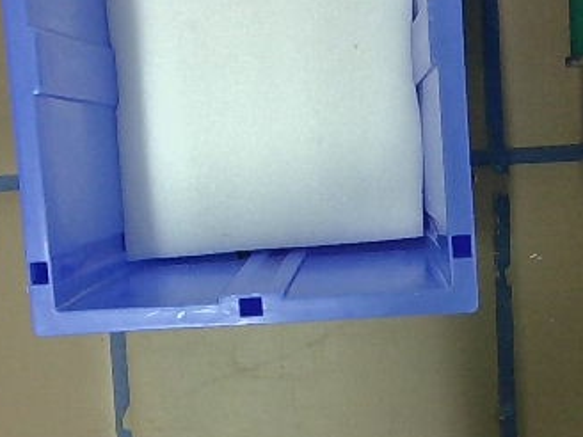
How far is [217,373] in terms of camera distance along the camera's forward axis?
0.511 metres

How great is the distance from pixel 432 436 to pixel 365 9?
0.258 metres

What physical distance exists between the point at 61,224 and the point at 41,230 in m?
0.016

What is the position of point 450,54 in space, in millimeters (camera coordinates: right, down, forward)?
(68, -70, 348)

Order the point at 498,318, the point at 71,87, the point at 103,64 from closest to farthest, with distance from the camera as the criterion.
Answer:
the point at 71,87, the point at 103,64, the point at 498,318

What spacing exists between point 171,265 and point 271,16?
0.489 ft

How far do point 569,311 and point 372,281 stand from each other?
0.163 metres

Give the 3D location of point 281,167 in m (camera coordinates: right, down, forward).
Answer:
(-0.005, -0.028, 0.456)

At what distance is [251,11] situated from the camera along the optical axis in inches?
17.71

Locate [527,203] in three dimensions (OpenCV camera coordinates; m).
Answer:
(0.139, -0.009, 0.481)

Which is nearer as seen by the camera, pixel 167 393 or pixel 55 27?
pixel 55 27

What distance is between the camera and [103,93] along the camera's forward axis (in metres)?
0.440

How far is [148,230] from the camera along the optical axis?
1.524 feet

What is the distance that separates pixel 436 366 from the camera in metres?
0.497

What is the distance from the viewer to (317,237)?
45.7 cm

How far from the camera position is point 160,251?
46.5 centimetres

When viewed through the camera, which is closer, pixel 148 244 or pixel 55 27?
pixel 55 27

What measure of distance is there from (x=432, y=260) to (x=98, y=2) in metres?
0.225

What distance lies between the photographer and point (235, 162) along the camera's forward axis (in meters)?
0.457

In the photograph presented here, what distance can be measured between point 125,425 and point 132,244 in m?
0.129

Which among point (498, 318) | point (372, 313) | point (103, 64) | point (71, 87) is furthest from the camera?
point (498, 318)

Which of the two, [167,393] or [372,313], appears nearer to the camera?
[372,313]

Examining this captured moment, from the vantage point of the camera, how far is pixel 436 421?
501 mm
